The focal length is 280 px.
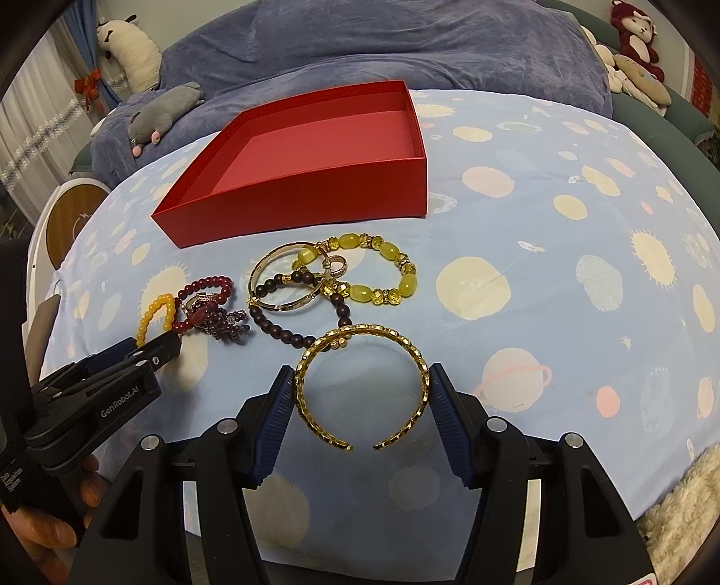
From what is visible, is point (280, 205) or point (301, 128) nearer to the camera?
point (280, 205)

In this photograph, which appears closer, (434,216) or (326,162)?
(434,216)

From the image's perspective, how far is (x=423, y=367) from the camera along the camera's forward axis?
0.413 ft

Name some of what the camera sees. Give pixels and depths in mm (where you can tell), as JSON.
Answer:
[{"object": "empty red box", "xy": [315, 188], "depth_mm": 178}, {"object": "open gold cuff bangle", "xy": [362, 386]}]

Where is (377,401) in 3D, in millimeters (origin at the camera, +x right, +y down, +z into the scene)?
(8, 50, 136)

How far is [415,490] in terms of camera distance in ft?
0.356

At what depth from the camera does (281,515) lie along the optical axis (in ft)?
0.357

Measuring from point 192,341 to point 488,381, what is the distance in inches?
7.62

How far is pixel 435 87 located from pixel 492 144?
65.4cm

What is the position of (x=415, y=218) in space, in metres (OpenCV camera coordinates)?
(0.040, -0.063, 0.198)

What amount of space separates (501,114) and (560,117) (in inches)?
5.04

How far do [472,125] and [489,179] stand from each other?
0.130 metres

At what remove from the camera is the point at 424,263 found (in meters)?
0.176

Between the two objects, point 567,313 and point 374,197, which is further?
point 374,197

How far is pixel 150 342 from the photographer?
0.143 m

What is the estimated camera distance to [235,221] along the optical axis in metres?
0.206

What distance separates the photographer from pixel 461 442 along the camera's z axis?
0.073 m

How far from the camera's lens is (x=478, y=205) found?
197 millimetres
